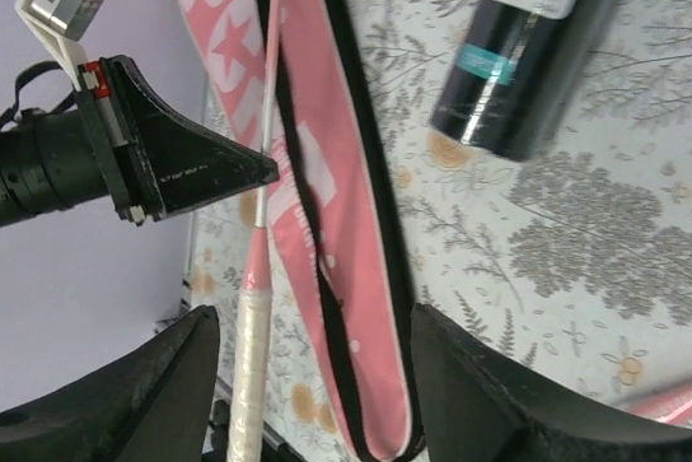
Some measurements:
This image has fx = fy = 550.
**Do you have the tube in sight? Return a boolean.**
True

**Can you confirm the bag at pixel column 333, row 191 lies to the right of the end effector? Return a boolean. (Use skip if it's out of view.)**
True

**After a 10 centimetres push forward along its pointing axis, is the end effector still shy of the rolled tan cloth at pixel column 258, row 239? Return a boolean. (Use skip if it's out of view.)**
skip

